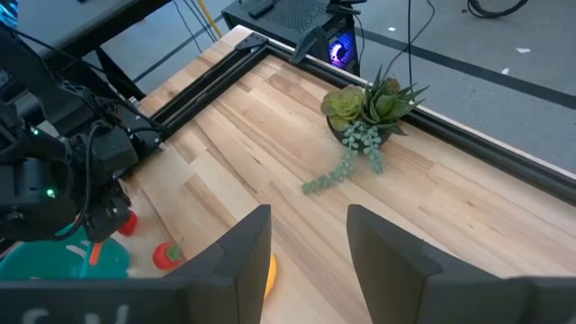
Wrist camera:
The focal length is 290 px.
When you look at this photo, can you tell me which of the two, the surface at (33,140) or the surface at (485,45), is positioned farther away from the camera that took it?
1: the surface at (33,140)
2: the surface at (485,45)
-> 2: the surface at (485,45)
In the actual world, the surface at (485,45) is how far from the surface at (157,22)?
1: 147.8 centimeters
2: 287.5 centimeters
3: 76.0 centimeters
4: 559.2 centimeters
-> 2: 287.5 centimeters
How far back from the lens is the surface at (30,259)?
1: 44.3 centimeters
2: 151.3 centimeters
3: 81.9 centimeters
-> 1: 44.3 centimeters
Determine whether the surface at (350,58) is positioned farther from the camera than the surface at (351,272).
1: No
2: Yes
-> 2: Yes
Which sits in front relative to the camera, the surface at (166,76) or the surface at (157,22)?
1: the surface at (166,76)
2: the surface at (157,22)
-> 1: the surface at (166,76)
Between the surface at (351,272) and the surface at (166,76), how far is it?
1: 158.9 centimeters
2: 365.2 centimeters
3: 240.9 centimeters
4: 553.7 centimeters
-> 3: 240.9 centimeters
